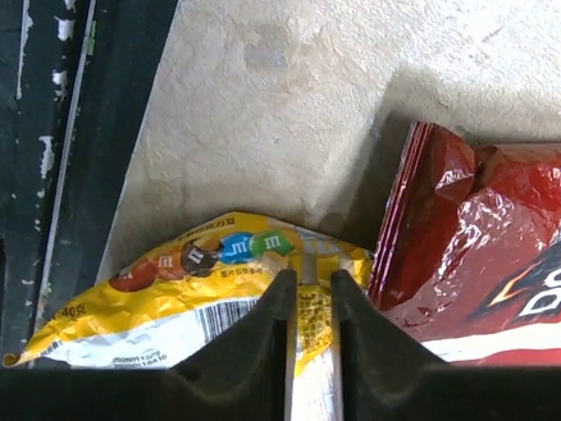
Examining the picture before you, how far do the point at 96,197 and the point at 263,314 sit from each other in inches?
3.34

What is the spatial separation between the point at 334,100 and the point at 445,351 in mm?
85

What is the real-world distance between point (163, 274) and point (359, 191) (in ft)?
0.212

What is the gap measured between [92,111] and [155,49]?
0.092ft

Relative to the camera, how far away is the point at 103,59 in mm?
130

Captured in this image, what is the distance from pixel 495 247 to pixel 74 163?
0.401 feet

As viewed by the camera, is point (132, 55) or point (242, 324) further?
point (132, 55)

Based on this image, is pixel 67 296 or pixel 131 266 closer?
pixel 131 266

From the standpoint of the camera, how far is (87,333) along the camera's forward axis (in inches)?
5.99

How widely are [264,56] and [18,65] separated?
6.1 cm

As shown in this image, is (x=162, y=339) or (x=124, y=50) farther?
(x=162, y=339)

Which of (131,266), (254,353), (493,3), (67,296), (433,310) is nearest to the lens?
(254,353)

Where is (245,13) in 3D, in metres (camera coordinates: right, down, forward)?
(-0.008, -0.046, 0.118)

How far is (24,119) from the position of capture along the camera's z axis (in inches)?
5.53

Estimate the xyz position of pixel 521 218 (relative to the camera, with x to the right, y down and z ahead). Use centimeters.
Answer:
(6.1, 0.2, 12.2)

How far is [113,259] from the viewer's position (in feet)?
0.614

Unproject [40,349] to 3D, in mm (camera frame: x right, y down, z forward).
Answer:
(-73, 42, 156)

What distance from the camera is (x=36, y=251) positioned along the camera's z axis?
0.182 m

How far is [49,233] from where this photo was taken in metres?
0.178

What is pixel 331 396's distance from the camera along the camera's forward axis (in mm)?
185

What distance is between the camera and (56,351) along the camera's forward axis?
0.155 metres

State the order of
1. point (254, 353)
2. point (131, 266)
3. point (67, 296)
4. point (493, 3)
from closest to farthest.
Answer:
point (254, 353)
point (493, 3)
point (131, 266)
point (67, 296)

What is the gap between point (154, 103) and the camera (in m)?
0.138
